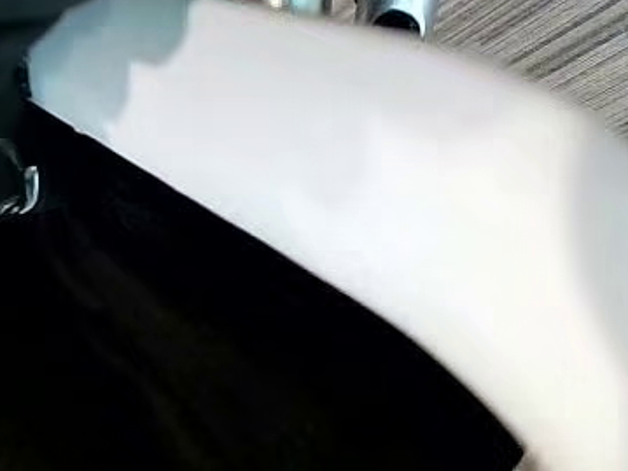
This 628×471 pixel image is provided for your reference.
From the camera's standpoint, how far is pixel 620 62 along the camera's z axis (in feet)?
1.98

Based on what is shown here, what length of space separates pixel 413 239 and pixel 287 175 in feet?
0.05

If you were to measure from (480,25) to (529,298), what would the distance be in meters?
0.66

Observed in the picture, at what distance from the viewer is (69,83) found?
6.5 cm

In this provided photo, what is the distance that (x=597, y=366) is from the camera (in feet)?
0.18

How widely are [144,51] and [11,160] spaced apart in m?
0.03

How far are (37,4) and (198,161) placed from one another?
0.02 metres

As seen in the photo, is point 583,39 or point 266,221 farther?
point 583,39

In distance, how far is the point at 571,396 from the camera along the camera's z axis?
5.7cm

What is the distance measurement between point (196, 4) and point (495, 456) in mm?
89

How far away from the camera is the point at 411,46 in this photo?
2.17 inches

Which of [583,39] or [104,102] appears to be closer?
[104,102]

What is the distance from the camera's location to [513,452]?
0.10m

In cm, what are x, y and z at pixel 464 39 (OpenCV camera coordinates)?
(17.4, -23.0, 66.0)

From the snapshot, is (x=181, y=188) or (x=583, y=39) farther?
(x=583, y=39)

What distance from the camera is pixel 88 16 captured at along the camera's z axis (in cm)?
6.1

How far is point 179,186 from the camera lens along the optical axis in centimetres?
6.5

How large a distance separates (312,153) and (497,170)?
1.8 cm

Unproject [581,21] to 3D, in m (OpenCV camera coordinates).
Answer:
(0.281, -0.228, 0.615)

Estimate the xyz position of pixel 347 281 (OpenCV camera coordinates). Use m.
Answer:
(0.004, 0.005, 0.064)

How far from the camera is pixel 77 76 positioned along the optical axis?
6.4 cm
